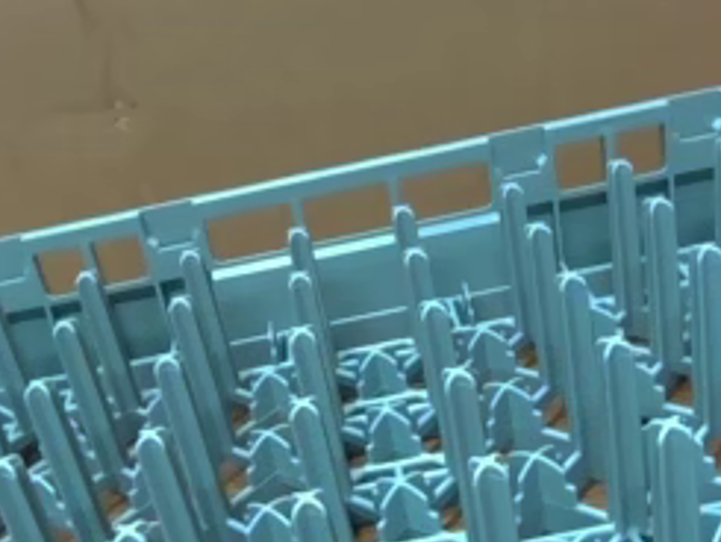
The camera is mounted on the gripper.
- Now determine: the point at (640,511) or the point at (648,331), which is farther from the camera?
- The point at (648,331)
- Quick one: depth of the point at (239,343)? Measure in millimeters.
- About 509 millimeters
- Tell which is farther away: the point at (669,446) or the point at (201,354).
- The point at (201,354)
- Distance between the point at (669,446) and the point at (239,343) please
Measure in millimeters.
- About 286 millimeters
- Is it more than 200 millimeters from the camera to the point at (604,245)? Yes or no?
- Yes
